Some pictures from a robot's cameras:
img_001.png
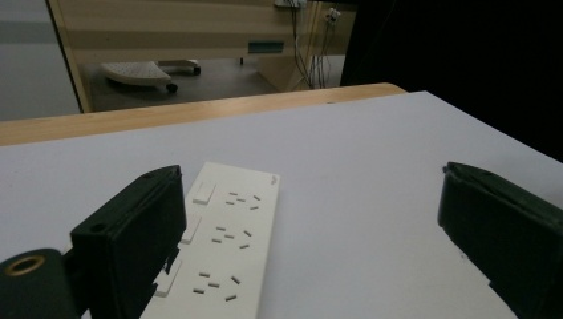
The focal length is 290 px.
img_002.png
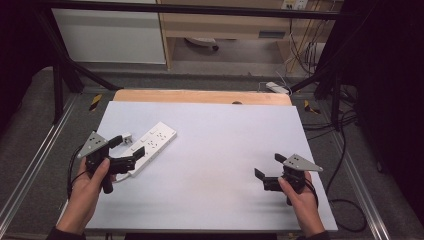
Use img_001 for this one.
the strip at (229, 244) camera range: 23.6 centimetres.
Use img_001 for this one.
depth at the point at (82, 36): 113.5 centimetres.
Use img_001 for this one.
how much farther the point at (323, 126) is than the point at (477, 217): 39.2 centimetres.
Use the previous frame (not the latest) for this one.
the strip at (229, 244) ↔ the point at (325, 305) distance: 9.3 centimetres.
